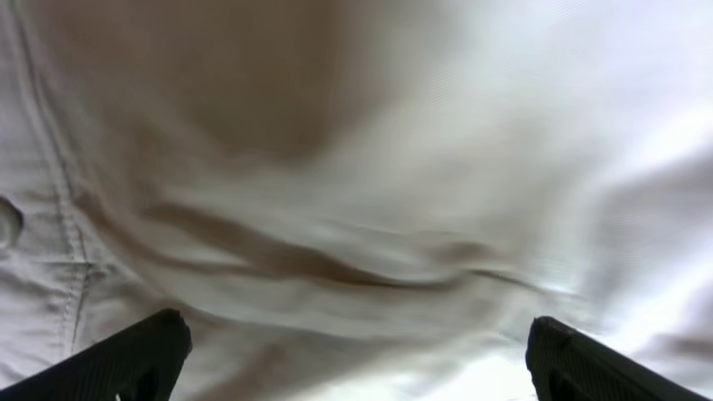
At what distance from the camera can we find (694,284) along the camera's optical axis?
123 millimetres

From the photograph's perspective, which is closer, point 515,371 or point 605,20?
point 605,20

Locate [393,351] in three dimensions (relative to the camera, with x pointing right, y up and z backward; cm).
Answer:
(1.3, -5.6, -13.4)

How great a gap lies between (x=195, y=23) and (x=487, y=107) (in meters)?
0.072

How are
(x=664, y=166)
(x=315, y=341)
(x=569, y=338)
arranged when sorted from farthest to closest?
(x=315, y=341)
(x=664, y=166)
(x=569, y=338)

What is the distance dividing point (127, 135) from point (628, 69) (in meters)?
0.127

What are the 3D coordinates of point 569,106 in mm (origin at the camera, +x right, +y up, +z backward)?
(55, 24, -92)

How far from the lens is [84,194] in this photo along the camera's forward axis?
0.099 m

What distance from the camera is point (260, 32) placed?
0.268ft

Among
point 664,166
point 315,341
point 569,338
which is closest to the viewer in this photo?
point 569,338

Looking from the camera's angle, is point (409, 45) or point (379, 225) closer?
point (409, 45)

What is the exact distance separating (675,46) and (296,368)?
0.493 ft

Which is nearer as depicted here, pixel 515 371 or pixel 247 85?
pixel 247 85

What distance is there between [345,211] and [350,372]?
0.072m

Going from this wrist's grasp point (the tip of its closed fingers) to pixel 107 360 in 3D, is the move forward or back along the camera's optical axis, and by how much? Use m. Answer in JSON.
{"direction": "back", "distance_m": 0.029}

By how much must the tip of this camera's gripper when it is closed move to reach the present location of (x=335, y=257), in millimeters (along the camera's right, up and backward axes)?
(-6, 16, -17)

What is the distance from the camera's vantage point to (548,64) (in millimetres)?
87

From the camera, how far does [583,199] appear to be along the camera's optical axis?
10.5cm

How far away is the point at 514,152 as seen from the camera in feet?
0.320

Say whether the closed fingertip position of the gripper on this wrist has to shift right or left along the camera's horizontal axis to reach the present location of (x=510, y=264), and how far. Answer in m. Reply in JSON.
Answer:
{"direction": "right", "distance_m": 0.050}

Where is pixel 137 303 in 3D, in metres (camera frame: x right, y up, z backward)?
(-0.074, -0.034, -0.120)

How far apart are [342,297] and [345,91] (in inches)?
2.66

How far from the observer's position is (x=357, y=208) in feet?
0.340

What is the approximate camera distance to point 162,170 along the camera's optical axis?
0.096m

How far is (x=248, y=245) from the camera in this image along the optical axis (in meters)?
0.109

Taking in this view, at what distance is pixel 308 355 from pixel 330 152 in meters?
0.081

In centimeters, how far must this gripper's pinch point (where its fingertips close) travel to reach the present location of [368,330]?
3.5
